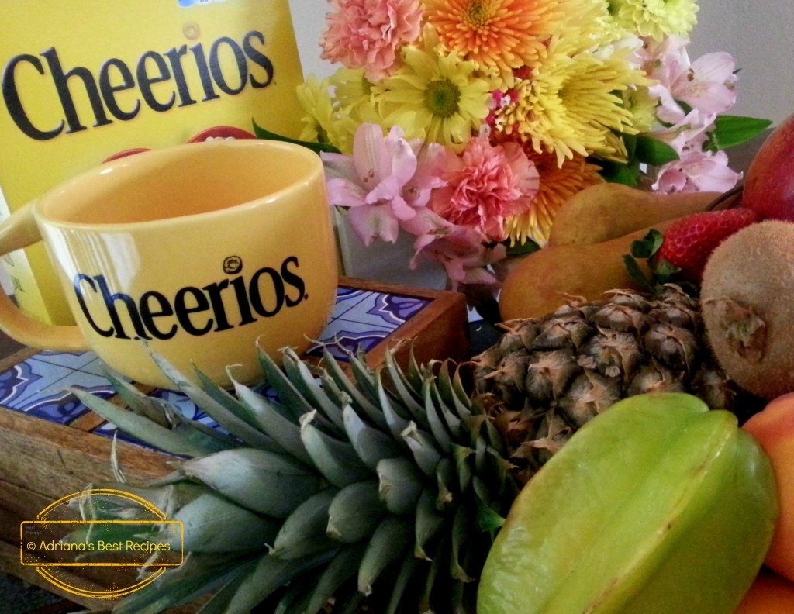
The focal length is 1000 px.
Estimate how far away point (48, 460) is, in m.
0.423
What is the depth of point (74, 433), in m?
0.418
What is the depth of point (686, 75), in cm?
55.1
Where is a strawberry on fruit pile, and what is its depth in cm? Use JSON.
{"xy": [700, 238], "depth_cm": 42.1}
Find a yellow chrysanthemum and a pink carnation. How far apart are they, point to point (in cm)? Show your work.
Yellow chrysanthemum: at (571, 101), depth ~ 51.1 cm
Pink carnation: at (486, 187), depth ~ 49.1 cm
Gap in the image plane ~ 6.4 cm
Depth gap = 51.1 - 49.1 = 2.0 cm
Distance = sqrt(gap in the image plane**2 + depth gap**2) = sqrt(6.4**2 + 2.0**2) = 6.7 cm
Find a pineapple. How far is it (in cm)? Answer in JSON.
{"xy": [595, 367], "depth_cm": 39.5}
